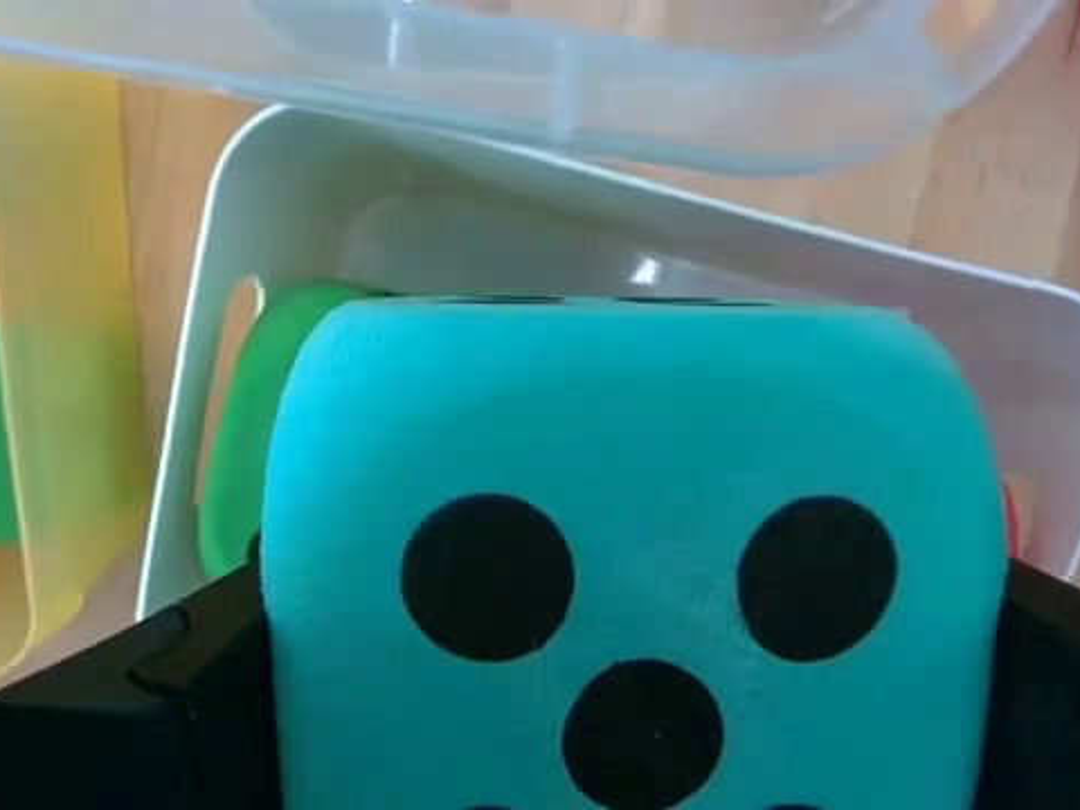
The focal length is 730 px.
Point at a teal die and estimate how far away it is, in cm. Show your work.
Location: (626, 563)
Edges: (259, 553), (1006, 553)
Size in pixels = 1006 - 259 = 747 px
Real size ≈ 7.2 cm
Depth = focal length * real size / size in pixels = 730 * 7.2 / 747 = 7.0 cm
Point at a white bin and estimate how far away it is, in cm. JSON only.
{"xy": [1069, 374], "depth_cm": 16.0}
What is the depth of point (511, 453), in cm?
6.7
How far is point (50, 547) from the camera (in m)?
0.182
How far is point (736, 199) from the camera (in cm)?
21.9
